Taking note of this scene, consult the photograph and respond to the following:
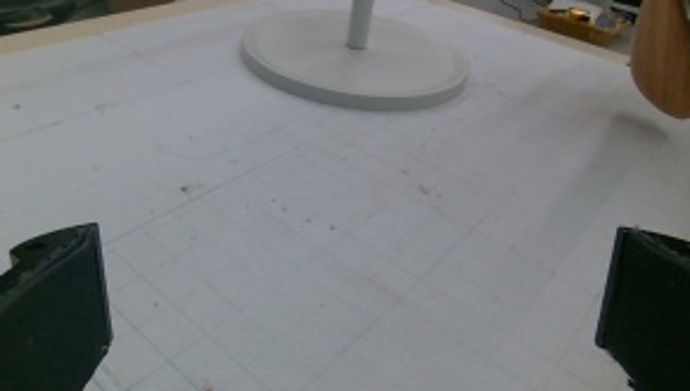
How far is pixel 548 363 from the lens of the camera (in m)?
0.232

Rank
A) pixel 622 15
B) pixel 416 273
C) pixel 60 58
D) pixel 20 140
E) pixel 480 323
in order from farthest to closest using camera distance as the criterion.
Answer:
pixel 622 15
pixel 60 58
pixel 20 140
pixel 416 273
pixel 480 323

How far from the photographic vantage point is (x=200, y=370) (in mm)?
199

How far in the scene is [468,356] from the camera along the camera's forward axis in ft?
0.748

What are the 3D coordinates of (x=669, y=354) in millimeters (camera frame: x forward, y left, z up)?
(85, -51, -25)

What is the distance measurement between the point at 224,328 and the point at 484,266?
14.1 centimetres

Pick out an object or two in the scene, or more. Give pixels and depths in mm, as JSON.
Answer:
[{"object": "spatula", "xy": [665, 41], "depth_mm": 402}]

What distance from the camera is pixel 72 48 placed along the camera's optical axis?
42.9 cm

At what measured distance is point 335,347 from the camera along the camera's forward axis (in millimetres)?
220

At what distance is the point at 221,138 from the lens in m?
0.345

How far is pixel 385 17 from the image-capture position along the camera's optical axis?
0.568 metres

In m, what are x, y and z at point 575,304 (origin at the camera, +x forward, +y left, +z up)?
(0.266, -0.115, -0.055)

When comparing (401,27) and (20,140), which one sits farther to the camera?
(401,27)

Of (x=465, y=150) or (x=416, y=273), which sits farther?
(x=465, y=150)

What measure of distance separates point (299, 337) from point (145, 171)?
5.87 inches

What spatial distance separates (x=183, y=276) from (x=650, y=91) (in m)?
0.380

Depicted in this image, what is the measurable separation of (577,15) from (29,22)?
257.3 centimetres

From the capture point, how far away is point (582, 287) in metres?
0.278
